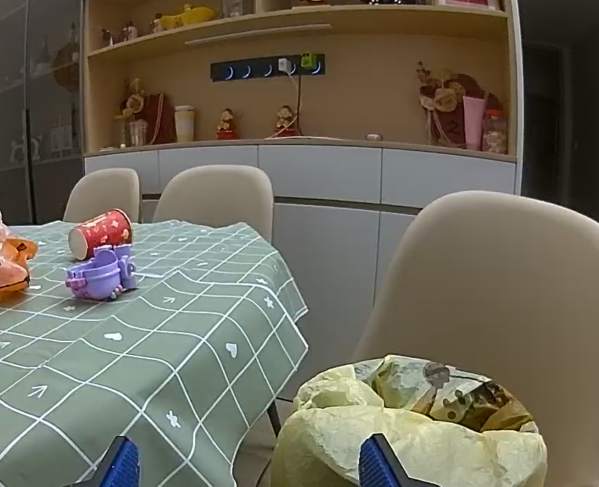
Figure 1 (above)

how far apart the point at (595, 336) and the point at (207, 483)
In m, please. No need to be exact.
0.5 metres
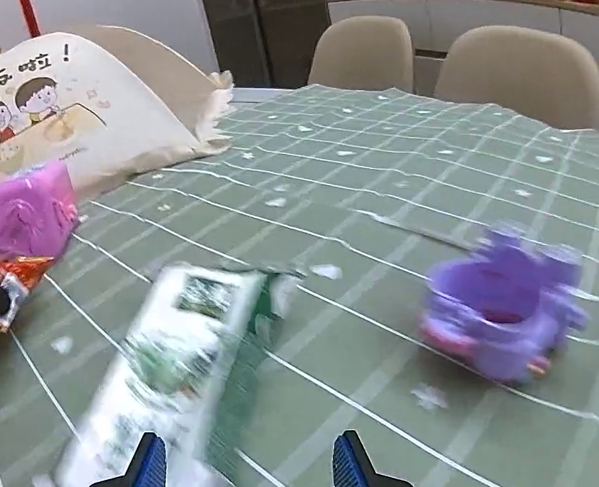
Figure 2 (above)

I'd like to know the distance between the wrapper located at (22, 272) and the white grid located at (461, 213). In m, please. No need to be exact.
0.3 metres
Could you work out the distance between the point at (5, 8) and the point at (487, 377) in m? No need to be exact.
2.1 metres
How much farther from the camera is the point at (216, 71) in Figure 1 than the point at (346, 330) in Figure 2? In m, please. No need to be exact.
1.5 metres
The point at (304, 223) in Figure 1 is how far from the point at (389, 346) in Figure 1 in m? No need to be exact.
0.8 metres
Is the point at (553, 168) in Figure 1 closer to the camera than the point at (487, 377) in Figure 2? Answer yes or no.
no
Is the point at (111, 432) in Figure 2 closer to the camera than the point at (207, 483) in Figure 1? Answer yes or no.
yes
